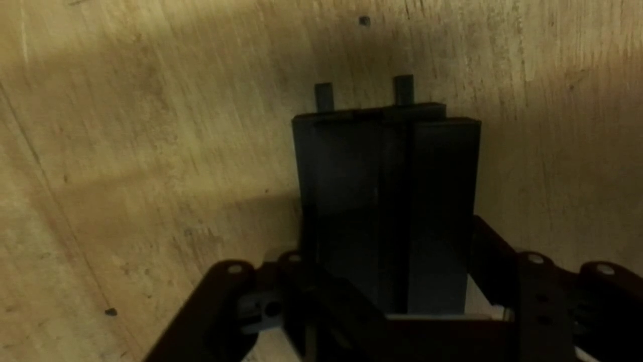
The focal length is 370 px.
* **viewer distance to the point at (511,174) (cm):** 17
* **camera-to-point at (478,132) distance (cm):** 14
* **the point at (383,280) depth value (cm):** 16
* **farther from camera (the point at (72,220) vs the point at (534,255)):** point at (72,220)
* **measured depth of the point at (358,278) (cm):** 16
